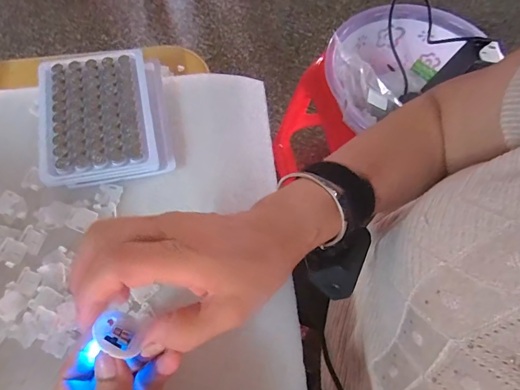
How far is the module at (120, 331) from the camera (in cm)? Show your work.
Endpoints: (91, 334), (142, 334)
Real span ≈ 3.2 cm
Span in the image = 142 - 91 = 51 px
Focal length ≈ 360 px
Depth = focal length · real span / span in the image = 360 · 3.2 / 51 = 22.6 cm
